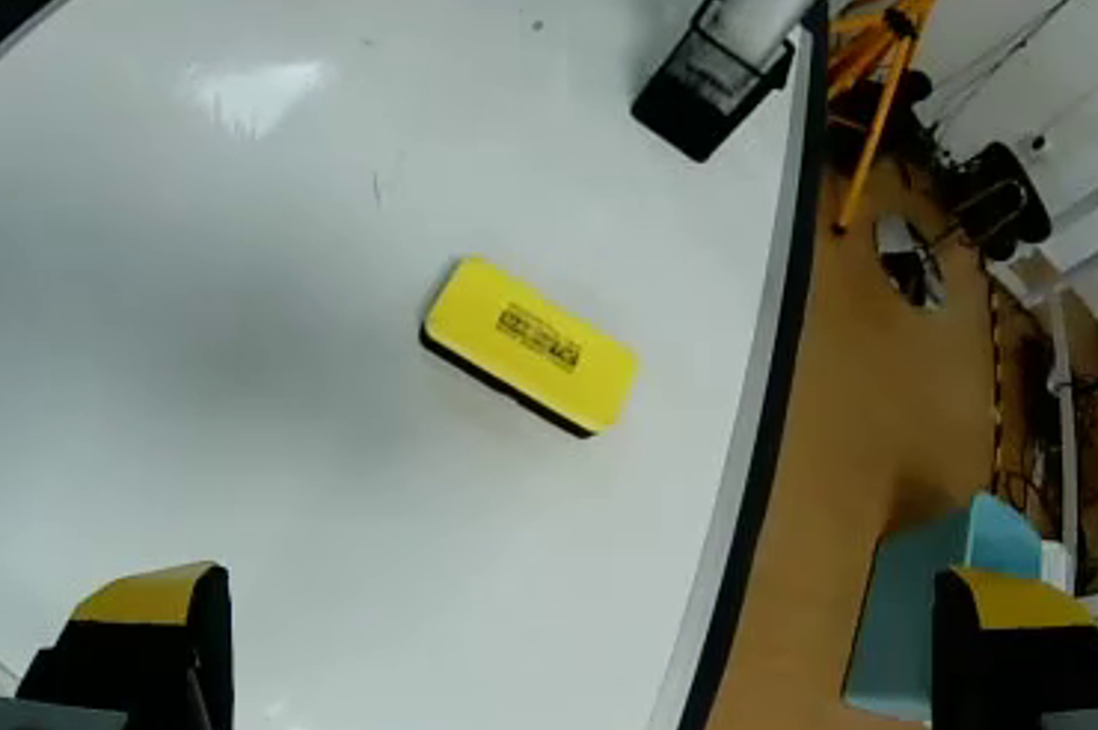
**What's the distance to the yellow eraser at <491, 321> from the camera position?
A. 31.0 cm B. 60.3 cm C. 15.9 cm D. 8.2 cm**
A

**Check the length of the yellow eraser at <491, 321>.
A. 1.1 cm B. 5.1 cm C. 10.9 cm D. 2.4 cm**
C

